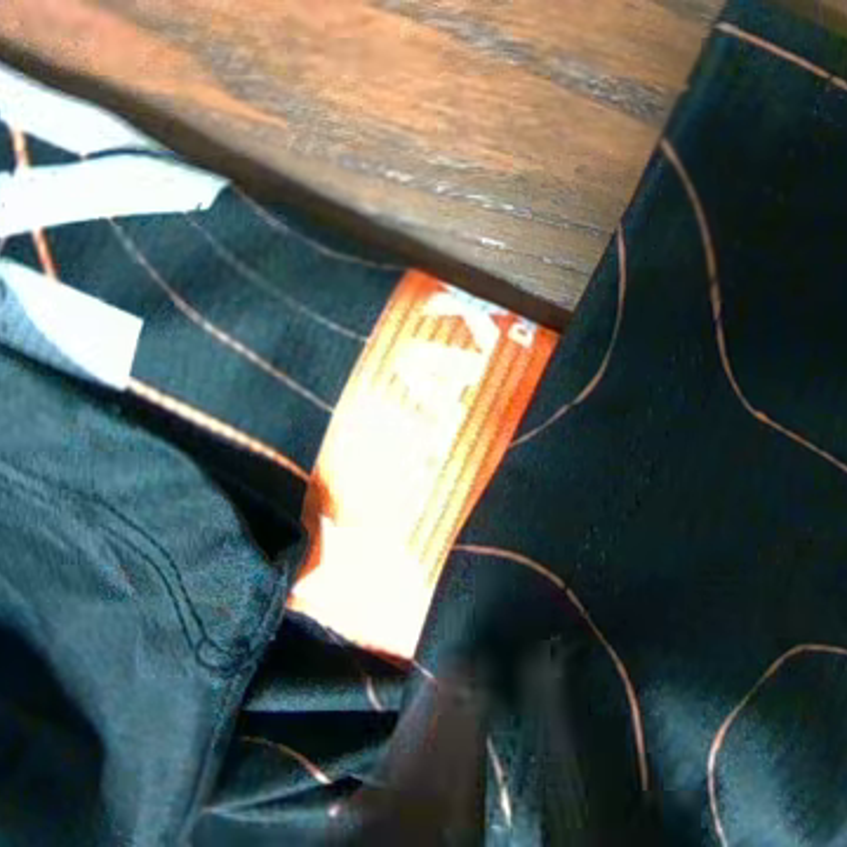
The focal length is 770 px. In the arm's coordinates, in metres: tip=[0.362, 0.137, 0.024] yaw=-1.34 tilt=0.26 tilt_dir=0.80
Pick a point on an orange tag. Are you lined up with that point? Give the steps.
Orange tag: at (452, 361)
Going straight down, the gripper lands at: (507, 688)
Offset right in the picture ~ -0.011 m
Offset up in the picture ~ 0.040 m
Picture right, in the arm's axes = (cos(yaw), sin(yaw)) = (cos(-1.34), sin(-1.34)) = (0.229, -0.973)
Picture up, in the arm's axes = (-sin(yaw), cos(yaw)) = (0.973, 0.229)
Move = offset right * picture right + offset up * picture up = -0.011 * (0.229, -0.973) + 0.040 * (0.973, 0.229) = (0.036, 0.020) m
Goal = tip + move = (0.362, 0.137) + (0.036, 0.020) = (0.398, 0.157) m
Length of the move = sqrt(0.036**2 + 0.020**2) = 0.041 m
Lined up (within 0.02 m)? 0.041 >= 0.02, so no
